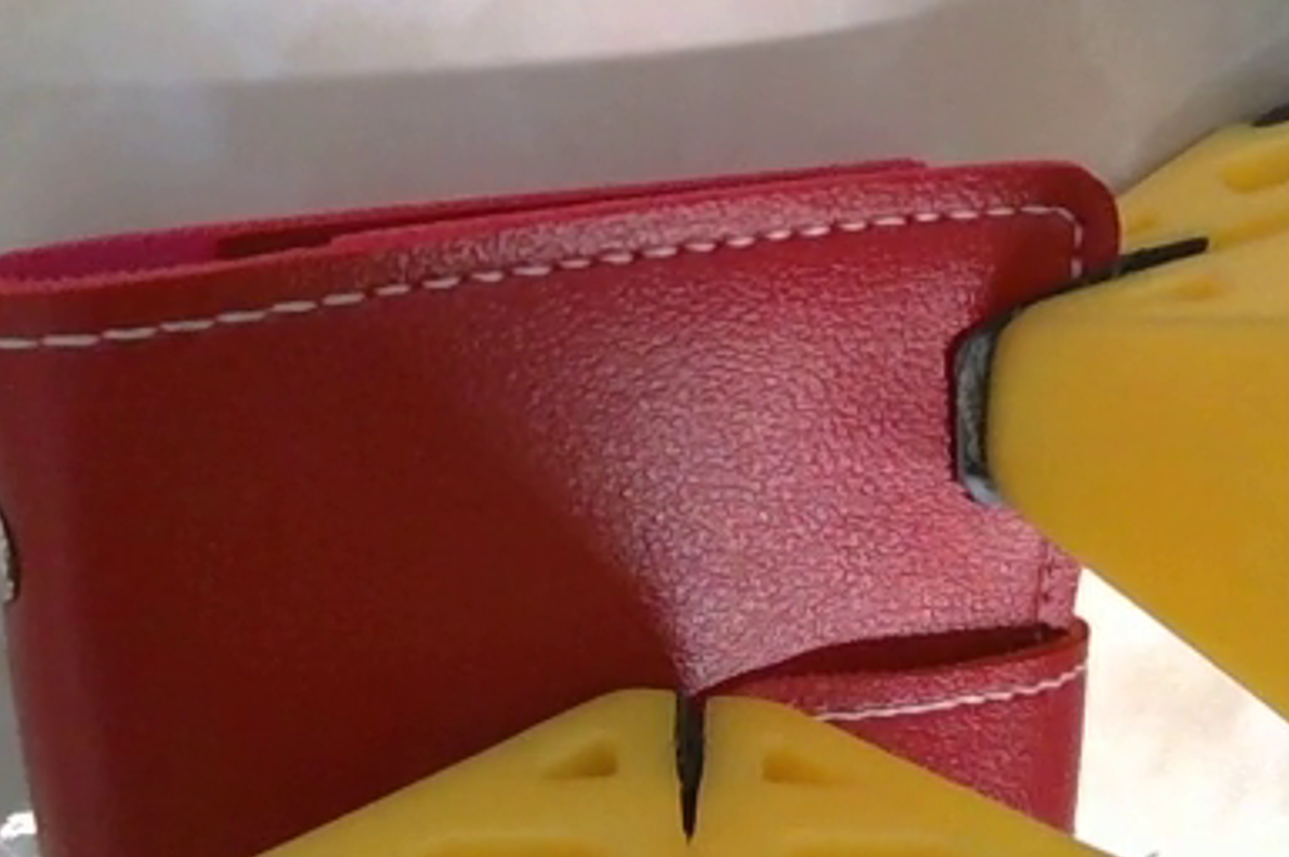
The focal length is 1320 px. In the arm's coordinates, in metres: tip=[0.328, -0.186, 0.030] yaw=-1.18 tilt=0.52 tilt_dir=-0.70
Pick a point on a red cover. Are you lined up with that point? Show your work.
Red cover: pixel (363, 490)
Spot straight below the gripper: (597, 659)
Gap right in the picture ~ -0.021 m
Gap up in the picture ~ 0.024 m
Picture right, in the arm's axes = (cos(yaw), sin(yaw)) = (cos(-1.18), sin(-1.18)) = (0.381, -0.925)
Picture up, in the arm's axes = (-sin(yaw), cos(yaw)) = (0.925, 0.381)
Move = gap right * picture right + gap up * picture up = -0.021 * (0.381, -0.925) + 0.024 * (0.925, 0.381) = (0.014, 0.029) m
New position = tip + move = (0.328, -0.186) + (0.014, 0.029) = (0.342, -0.157) m
Length of the move = sqrt(0.014**2 + 0.029**2) = 0.032 m
Lined up (within 0.02 m)? 0.032 >= 0.02, so no
